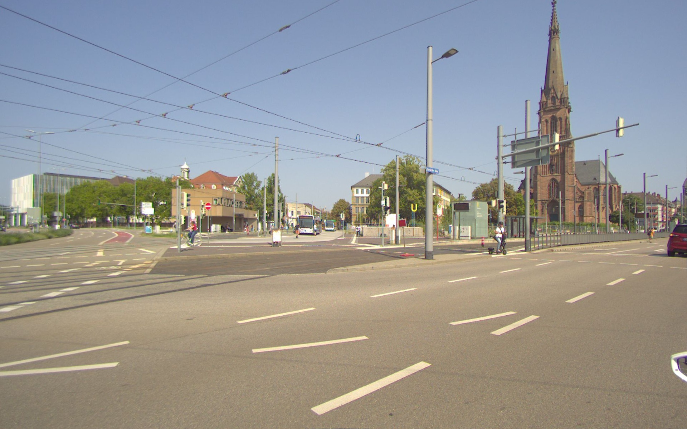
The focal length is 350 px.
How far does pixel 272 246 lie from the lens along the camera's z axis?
22.8 m

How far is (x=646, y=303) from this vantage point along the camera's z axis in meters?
6.57

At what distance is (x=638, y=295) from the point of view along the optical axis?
7245 mm

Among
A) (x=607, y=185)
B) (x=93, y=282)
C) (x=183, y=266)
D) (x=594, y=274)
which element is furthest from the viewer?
(x=607, y=185)

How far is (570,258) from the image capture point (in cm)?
1459

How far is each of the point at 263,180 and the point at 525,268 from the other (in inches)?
1489

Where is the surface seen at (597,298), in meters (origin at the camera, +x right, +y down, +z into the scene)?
(4.89, 1.52, 6.86)

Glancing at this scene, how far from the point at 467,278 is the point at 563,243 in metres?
21.0

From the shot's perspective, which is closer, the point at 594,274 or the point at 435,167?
the point at 594,274

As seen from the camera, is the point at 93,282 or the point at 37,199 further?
the point at 37,199

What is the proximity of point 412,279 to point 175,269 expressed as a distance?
7961mm

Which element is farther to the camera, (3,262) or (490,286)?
(3,262)

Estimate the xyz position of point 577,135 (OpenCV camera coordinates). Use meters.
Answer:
(11.29, -3.82, 17.22)

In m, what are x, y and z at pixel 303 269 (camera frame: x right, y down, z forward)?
(-1.50, 1.75, 12.30)

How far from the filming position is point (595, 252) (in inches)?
722

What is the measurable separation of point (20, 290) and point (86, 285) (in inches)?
47.6

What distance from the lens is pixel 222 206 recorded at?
6298 cm

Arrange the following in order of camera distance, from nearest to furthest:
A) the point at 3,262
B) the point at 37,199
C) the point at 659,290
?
the point at 659,290, the point at 3,262, the point at 37,199

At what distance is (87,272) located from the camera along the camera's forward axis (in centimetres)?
1085

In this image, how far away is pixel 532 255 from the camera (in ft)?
52.9

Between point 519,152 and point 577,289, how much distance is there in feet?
44.3

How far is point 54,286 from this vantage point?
849 cm

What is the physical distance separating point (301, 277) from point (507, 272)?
6232mm
